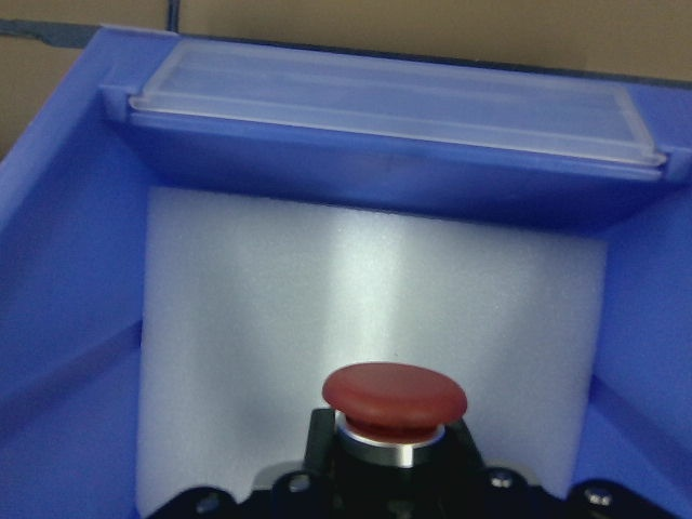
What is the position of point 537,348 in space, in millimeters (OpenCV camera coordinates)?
(72, 34, 190)

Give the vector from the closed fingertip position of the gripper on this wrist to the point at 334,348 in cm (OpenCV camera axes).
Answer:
(-1.7, -2.3, 3.4)

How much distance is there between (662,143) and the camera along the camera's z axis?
14.7 centimetres

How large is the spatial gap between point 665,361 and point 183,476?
0.180 m

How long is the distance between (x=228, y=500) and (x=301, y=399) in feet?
0.298

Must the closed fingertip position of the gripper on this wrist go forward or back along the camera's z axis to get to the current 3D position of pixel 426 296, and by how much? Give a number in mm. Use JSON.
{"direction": "forward", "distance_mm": 30}

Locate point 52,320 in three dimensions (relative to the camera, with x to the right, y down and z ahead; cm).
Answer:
(-8.2, 1.7, 13.8)

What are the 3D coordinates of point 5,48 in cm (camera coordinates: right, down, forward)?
(-14.8, -9.1, 21.5)

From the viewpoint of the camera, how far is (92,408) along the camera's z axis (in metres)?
0.165

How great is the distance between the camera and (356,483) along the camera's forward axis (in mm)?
129

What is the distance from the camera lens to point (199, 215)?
189 mm

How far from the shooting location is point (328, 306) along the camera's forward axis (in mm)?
192

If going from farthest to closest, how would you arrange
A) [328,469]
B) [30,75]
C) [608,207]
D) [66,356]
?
[30,75], [608,207], [66,356], [328,469]

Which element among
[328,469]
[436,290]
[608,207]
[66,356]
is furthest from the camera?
[436,290]

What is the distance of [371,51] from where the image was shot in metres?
0.208

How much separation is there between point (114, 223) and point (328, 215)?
0.240ft

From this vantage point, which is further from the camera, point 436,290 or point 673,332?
point 436,290

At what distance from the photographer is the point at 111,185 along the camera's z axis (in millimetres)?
159

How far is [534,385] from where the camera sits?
0.192 m

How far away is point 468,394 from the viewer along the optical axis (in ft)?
0.635

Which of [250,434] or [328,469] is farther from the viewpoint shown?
[250,434]

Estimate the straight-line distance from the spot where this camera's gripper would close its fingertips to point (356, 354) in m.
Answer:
0.041

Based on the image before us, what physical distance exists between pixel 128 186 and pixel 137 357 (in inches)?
2.67

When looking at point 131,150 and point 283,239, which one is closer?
point 131,150

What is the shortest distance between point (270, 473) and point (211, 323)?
0.087m

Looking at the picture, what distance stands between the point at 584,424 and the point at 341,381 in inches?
4.24

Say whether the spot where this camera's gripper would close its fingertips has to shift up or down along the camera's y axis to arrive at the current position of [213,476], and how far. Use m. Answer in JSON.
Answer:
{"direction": "down", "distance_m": 0.030}
